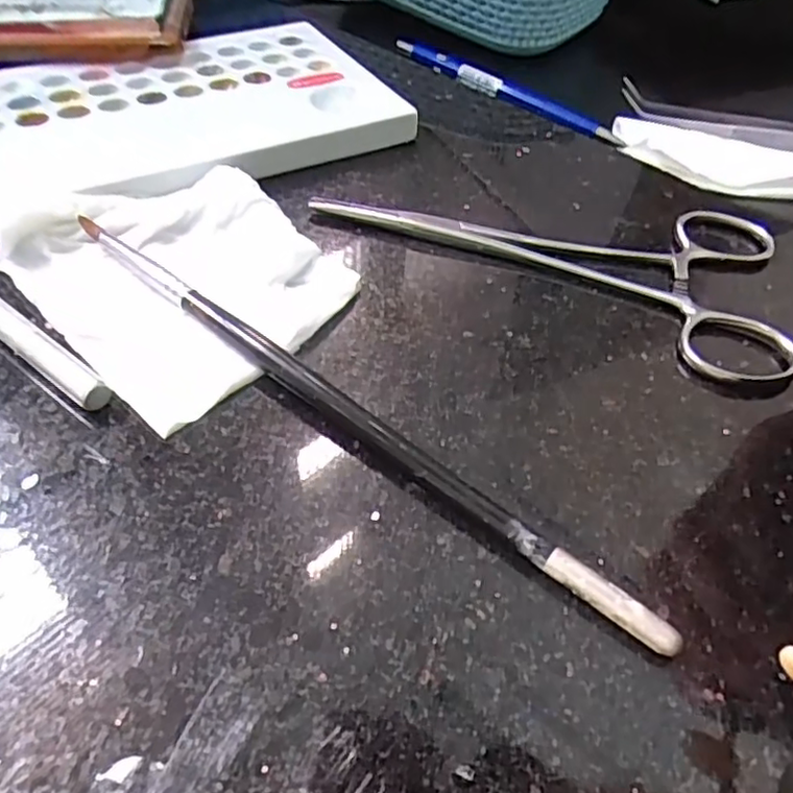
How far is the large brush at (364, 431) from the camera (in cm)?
16.5
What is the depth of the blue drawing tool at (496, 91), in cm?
32.8
